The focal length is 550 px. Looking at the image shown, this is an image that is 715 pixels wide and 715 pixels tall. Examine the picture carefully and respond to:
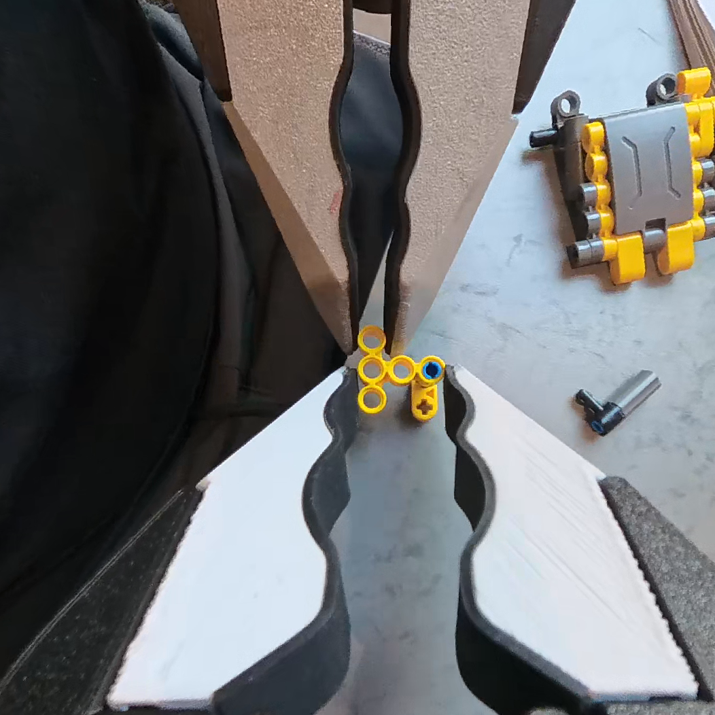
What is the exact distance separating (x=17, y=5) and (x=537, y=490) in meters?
0.189

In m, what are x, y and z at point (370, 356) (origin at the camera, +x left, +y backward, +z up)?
(-0.004, -0.146, -0.001)

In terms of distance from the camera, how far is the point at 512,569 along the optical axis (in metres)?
0.073

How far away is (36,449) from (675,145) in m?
0.213

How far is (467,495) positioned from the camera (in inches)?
4.13

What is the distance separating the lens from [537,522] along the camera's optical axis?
0.269 feet

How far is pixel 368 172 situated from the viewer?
19.8 centimetres

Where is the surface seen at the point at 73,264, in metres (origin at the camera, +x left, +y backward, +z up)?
(0.084, -0.180, 0.026)

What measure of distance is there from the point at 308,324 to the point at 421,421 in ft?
0.440

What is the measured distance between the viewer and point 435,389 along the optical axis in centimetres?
15.4

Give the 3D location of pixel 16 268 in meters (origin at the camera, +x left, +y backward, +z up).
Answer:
(0.093, -0.165, 0.022)

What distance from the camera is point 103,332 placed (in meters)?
0.195

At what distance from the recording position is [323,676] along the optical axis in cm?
6.7

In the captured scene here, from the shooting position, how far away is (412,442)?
16.1 cm

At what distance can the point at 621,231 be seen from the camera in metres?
0.166
